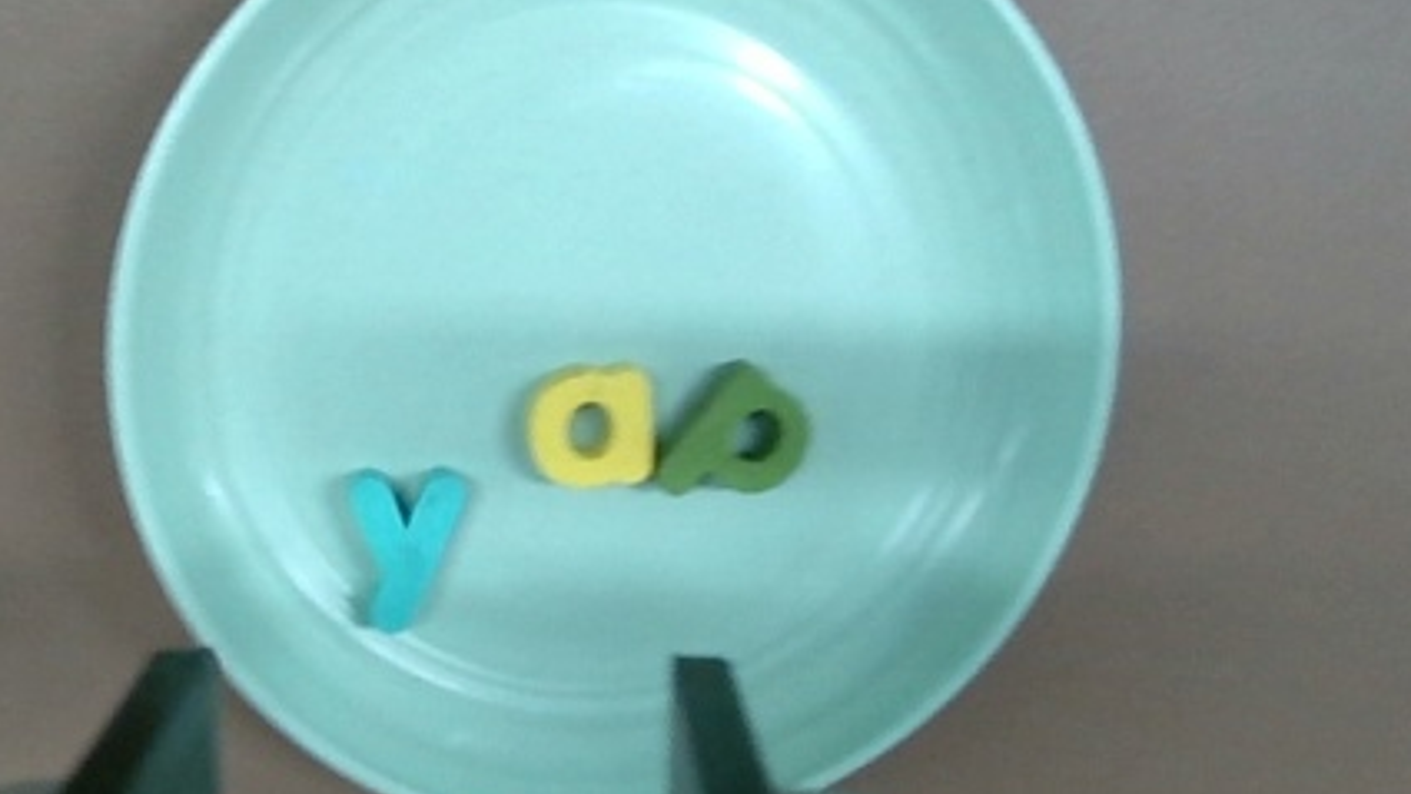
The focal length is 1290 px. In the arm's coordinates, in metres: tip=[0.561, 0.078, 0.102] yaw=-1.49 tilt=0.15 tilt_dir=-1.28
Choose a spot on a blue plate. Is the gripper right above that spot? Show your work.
Blue plate: at (662, 101)
Going straight down, the gripper lands at: (403, 512)
Gap right in the image ~ 0.054 m
Gap up in the image ~ 0.082 m
Image right, in the arm's axes = (cos(yaw), sin(yaw)) = (cos(-1.49), sin(-1.49)) = (0.081, -0.997)
Image up, in the arm's axes = (-sin(yaw), cos(yaw)) = (0.997, 0.081)
Move = gap right * image right + gap up * image up = 0.054 * (0.081, -0.997) + 0.082 * (0.997, 0.081) = (0.086, -0.047) m
Target = tip + move = (0.561, 0.078) + (0.086, -0.047) = (0.647, 0.031) m
Distance to move = sqrt(0.086**2 + (-0.047)**2) = 0.098 m
Lined up (within 0.02 m)? 0.098 >= 0.02, so no
